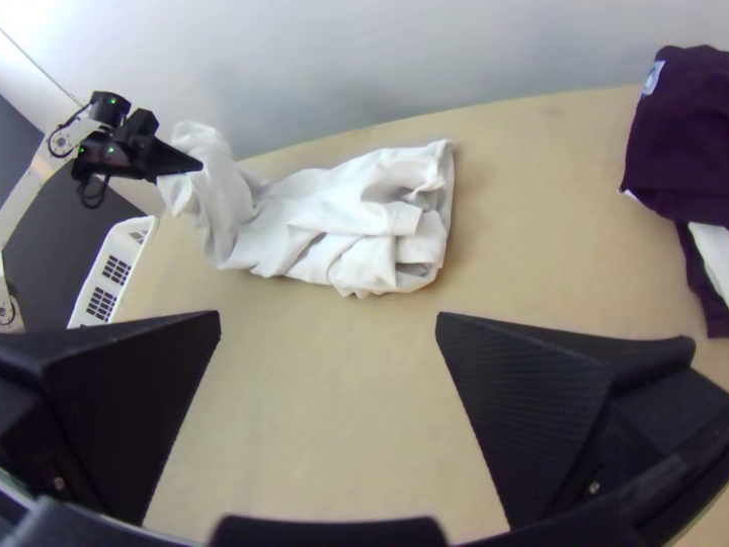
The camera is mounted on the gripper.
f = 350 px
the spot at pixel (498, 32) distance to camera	16.7 in
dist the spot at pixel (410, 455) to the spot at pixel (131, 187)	63.8 in
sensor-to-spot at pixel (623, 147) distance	12.0 in
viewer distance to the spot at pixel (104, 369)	2.0 in
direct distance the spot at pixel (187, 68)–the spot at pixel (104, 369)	32.5 in
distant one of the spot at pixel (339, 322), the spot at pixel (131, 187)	The spot at pixel (131, 187)
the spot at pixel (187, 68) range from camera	24.3 in
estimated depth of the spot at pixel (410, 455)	11.6 in
